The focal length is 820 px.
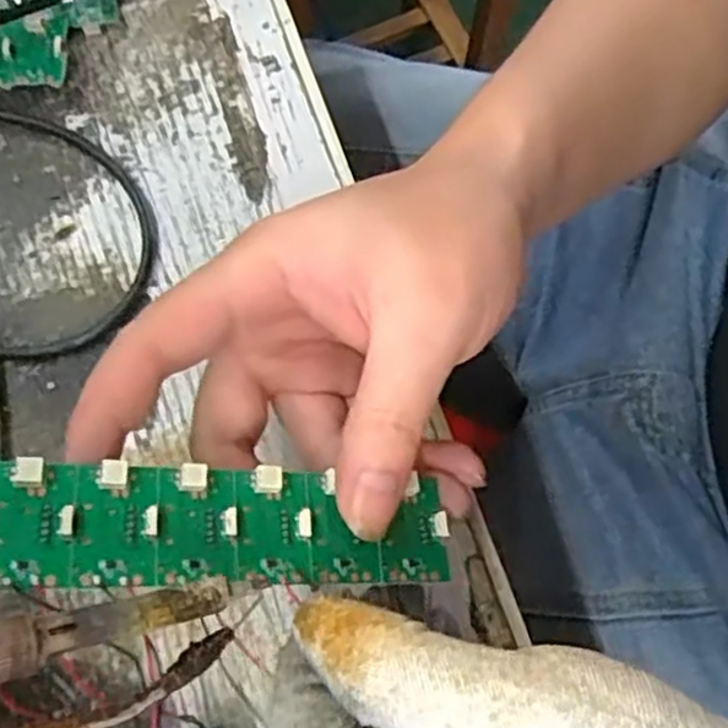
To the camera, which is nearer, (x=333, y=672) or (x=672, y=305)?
(x=333, y=672)

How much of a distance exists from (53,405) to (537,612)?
236 millimetres

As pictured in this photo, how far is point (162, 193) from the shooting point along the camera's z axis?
0.32 metres

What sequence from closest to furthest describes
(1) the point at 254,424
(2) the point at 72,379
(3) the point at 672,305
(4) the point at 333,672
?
(4) the point at 333,672 < (1) the point at 254,424 < (2) the point at 72,379 < (3) the point at 672,305

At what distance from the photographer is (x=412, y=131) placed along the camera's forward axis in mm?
460

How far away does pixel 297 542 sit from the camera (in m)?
0.21

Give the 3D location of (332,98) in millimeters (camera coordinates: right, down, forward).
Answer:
(-18, -147, 454)

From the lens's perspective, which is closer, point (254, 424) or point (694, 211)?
point (254, 424)

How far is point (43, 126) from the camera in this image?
1.053 ft

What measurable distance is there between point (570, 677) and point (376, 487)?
0.215 ft

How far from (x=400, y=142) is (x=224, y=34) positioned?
144mm

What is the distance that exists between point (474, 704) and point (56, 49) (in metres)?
0.28

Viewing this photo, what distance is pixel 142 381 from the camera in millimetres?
213

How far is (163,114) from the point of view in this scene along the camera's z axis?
1.076 feet

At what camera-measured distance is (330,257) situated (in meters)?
0.22

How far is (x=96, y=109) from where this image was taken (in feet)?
1.07

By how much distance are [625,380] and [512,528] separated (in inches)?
3.70

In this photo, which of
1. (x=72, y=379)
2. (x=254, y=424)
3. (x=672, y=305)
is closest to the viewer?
(x=254, y=424)

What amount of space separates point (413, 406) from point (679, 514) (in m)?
0.21

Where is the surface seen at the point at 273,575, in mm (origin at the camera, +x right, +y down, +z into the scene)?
(-23, 55, 210)

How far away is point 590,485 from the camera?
0.41 meters

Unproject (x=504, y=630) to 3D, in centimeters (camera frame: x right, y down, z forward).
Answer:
(4.6, 8.7, 26.7)
